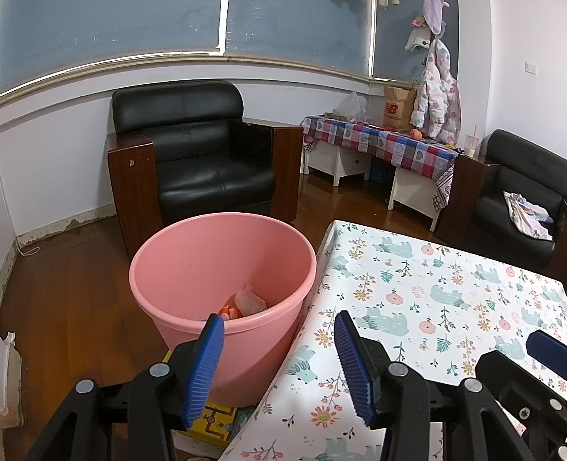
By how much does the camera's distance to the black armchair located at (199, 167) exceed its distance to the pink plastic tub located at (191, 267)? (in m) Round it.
0.8
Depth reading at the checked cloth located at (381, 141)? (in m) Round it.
1.6
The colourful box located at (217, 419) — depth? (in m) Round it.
0.3
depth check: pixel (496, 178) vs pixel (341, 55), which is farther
pixel (341, 55)
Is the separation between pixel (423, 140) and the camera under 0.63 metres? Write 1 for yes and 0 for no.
0
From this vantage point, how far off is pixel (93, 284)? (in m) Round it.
0.9
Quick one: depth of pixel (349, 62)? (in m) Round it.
2.1
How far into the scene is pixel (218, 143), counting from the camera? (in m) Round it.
1.5
